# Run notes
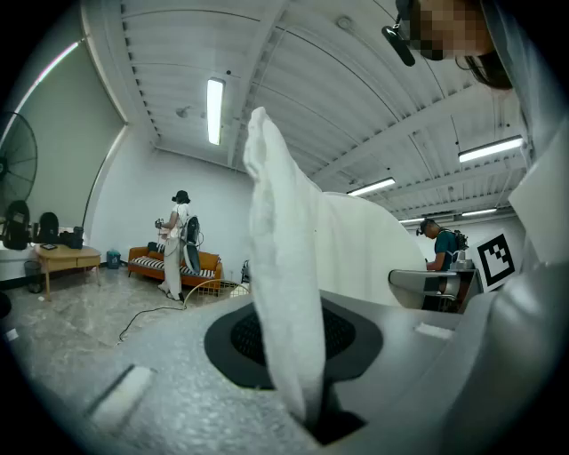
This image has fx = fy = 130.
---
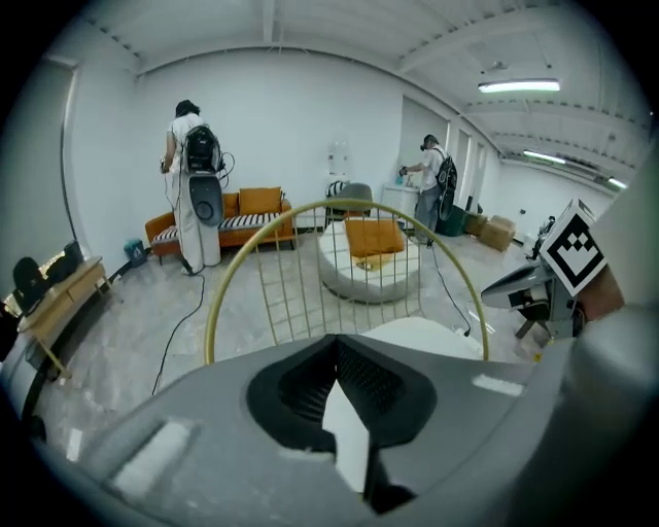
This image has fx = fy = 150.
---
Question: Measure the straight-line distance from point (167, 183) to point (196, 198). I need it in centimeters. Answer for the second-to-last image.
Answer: 77 centimetres.

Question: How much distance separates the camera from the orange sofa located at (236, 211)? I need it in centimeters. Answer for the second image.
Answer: 169 centimetres.

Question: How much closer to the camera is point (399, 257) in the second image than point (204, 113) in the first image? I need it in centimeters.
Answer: 34 centimetres.

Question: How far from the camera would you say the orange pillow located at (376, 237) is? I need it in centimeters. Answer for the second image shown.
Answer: 135 centimetres.

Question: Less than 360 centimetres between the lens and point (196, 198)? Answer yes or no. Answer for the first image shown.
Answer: Yes.

